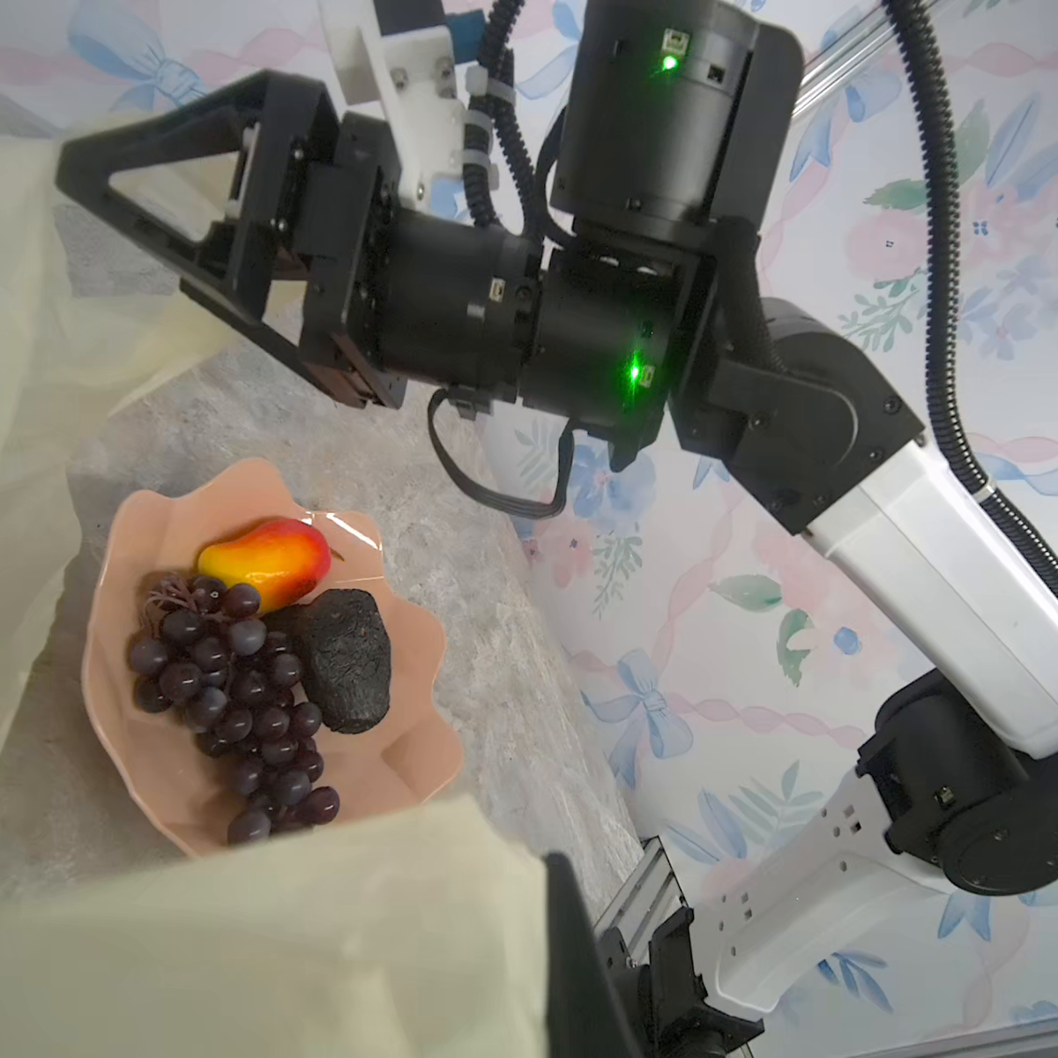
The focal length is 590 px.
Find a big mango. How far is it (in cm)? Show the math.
Location: (279, 556)
Edges: (251, 530), (283, 606)
Size in the image = √((283 − 251)² + (606 − 530)²) = 82 px
Physical size ≈ 4.9 cm
Depth = focal length × physical size / size in the image = 590 × 4.9 / 82 = 35.3 cm
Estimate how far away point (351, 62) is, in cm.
22.1
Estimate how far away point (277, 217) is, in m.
0.175
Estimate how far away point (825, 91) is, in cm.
76.4
